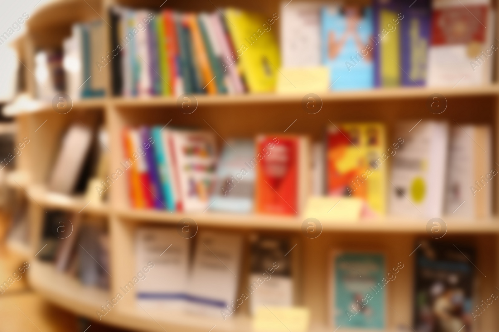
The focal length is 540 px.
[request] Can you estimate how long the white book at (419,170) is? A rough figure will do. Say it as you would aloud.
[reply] Twenty-three centimetres
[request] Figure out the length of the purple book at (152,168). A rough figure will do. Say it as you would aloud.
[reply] Twenty-two centimetres
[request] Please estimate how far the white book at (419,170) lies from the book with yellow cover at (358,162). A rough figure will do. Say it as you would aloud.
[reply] Fifteen centimetres
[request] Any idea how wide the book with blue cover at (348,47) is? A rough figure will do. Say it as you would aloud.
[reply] Twelve centimetres
